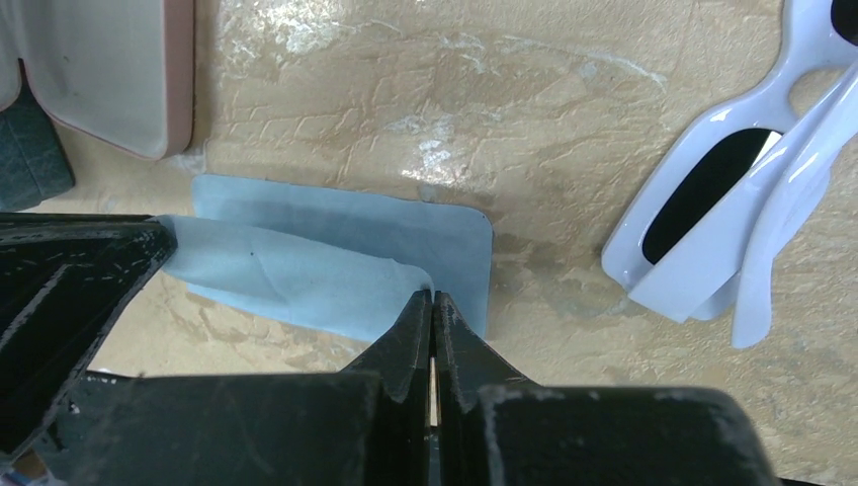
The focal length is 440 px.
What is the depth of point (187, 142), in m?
0.184
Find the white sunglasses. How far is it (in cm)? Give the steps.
Pixel: (727, 203)
Edge pixels: (689, 126), (826, 187)
Span in the image = √((826 − 689)² + (187 − 126)²) = 150 px
Actual span ≈ 4.3 cm
Distance = focal length × actual span / span in the image = 440 × 4.3 / 150 = 12.6 cm
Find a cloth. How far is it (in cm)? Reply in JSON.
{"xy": [335, 253], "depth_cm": 17.3}
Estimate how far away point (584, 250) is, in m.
0.158
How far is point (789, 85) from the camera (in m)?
0.116
